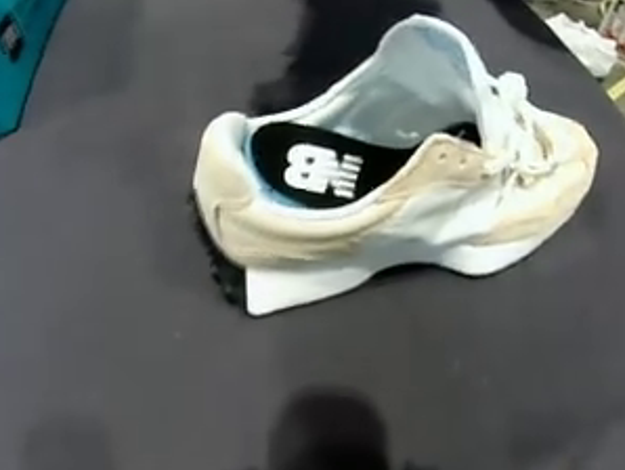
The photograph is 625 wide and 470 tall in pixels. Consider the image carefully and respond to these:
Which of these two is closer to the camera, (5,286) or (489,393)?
(489,393)

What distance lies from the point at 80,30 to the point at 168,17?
0.138 m

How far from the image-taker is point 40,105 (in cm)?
42.5

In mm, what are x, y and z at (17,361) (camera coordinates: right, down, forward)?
(-224, 82, 271)

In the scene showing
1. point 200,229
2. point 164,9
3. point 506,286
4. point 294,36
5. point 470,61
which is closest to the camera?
point 470,61

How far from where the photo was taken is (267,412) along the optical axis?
249 mm

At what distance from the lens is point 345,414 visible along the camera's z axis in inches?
9.73

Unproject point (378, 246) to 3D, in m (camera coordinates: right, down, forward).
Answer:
(0.037, 0.006, 0.250)

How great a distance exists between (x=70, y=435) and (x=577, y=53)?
2.061 m

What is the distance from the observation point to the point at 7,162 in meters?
0.383

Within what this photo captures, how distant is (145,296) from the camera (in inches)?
11.54

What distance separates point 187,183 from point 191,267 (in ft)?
0.251

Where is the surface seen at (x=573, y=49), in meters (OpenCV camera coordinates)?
(1.071, -0.863, 1.551)

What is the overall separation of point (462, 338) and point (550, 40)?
41.9 cm

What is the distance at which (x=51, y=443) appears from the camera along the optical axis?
24.0 centimetres

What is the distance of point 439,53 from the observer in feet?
0.683

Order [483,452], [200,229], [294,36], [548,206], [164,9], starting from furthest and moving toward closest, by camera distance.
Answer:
[164,9] > [294,36] > [200,229] > [548,206] > [483,452]

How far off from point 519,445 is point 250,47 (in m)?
0.435

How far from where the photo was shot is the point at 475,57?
185mm

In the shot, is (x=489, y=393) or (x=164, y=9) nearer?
(x=489, y=393)

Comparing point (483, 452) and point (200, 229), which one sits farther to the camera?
point (200, 229)

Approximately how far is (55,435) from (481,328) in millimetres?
299

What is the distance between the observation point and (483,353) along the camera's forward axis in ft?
0.863
